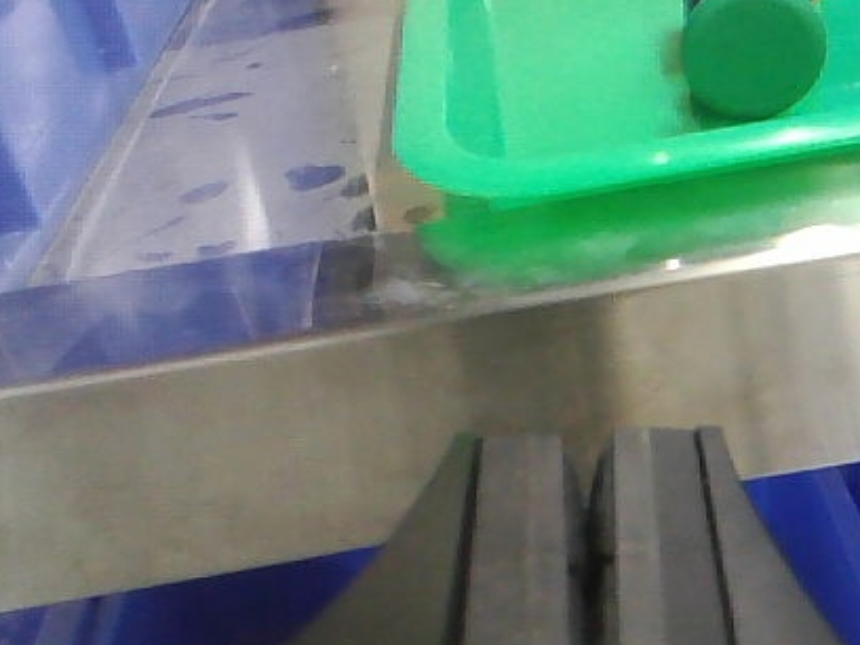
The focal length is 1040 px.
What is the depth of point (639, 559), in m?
0.089
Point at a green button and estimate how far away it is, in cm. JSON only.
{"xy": [757, 41], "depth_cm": 27.0}
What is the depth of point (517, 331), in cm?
18.8
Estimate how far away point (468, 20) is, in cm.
34.4
